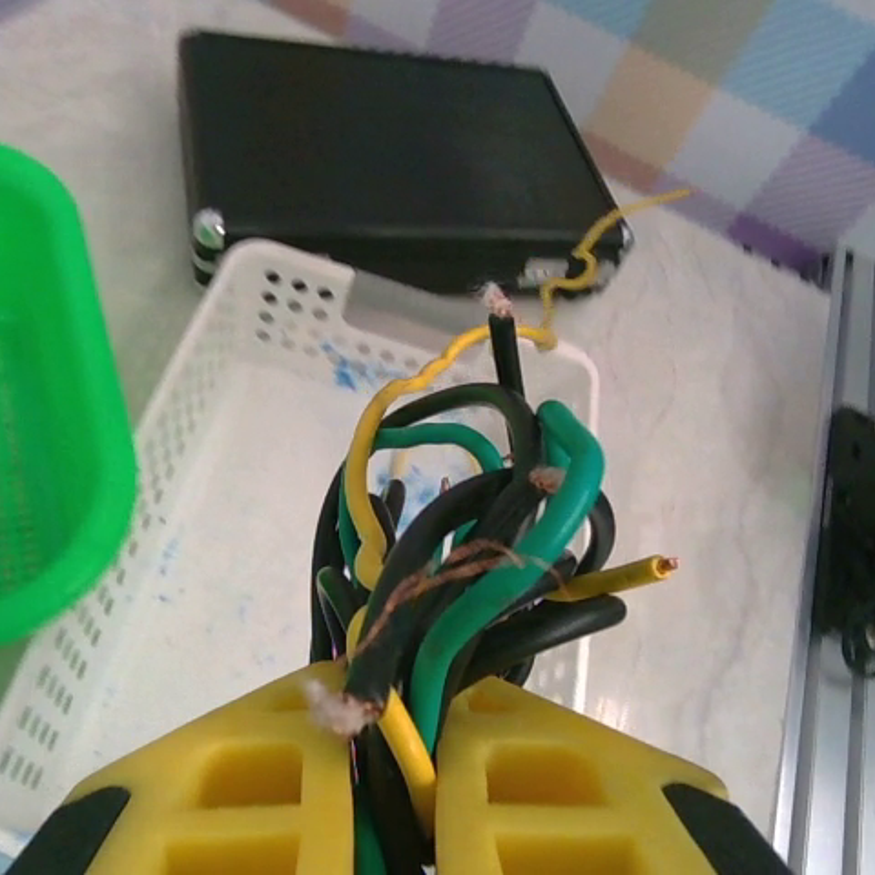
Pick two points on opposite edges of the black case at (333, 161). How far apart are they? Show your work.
Actual span: about 29.1 cm
Opposite edges: (185, 155), (598, 174)
Span in pixels = sqrt((598 - 185)^2 + (174 - 155)^2) = 413 px
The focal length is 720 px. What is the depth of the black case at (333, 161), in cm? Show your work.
Distance = focal length * actual span / span in pixels = 720 * 29.1 / 413 = 50.7 cm
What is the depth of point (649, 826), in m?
0.059
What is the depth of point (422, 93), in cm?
52.4
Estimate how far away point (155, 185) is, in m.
0.503
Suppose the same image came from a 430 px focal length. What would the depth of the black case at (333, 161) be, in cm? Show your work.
Distance = focal length * actual span / span in pixels = 430 * 29.1 / 413 = 30.3 cm
